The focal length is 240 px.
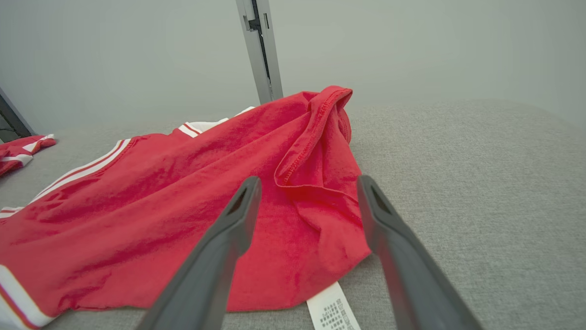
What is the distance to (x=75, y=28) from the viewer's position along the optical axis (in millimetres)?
675

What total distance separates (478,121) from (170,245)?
1.279 ft

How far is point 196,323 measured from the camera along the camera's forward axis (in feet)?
0.18

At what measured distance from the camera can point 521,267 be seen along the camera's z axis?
0.16 m

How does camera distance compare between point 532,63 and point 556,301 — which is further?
point 532,63

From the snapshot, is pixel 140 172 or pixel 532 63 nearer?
pixel 140 172

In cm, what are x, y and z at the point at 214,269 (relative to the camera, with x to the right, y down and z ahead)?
(-2.1, 2.9, 6.6)

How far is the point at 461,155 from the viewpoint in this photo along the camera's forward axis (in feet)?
0.85

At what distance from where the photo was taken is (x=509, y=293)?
0.482 ft

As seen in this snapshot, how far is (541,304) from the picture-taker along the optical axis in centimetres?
13.8

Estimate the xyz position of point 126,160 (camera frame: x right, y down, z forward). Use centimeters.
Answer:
(-21.9, -0.6, 32.2)

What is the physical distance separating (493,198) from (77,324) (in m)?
0.35

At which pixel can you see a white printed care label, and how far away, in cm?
(335,313), 14.6 cm

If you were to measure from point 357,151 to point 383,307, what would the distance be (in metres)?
0.17

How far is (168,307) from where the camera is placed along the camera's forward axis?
0.06 meters

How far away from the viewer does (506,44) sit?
1.795 feet

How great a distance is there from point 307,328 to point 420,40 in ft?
2.16

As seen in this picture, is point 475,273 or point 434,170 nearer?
point 475,273
